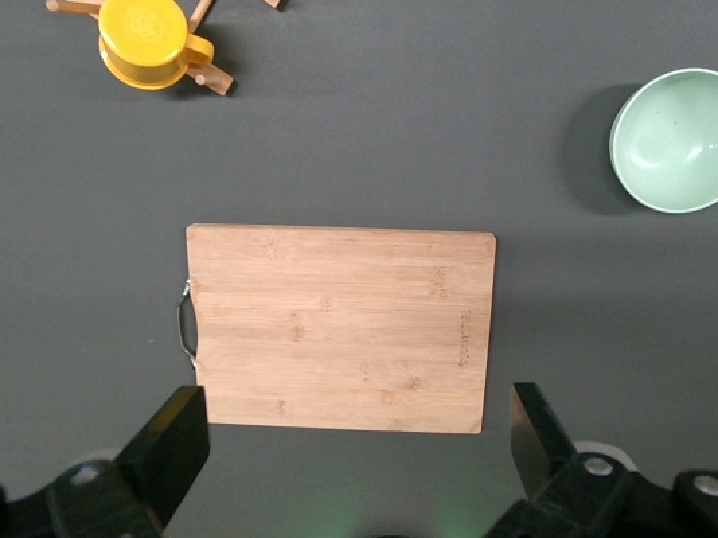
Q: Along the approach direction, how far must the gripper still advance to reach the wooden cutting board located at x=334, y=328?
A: That'd be 40.7 cm.
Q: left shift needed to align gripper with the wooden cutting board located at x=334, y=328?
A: yes
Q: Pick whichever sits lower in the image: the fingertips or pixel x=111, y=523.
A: In the image, pixel x=111, y=523 appears lower than the fingertips.
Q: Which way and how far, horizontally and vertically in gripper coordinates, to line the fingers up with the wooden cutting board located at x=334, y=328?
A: It's 5.7 cm to the left and 9.3 cm down.
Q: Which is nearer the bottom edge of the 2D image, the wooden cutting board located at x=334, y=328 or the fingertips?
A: The fingertips are nearer the bottom of the 2D image than the wooden cutting board located at x=334, y=328.
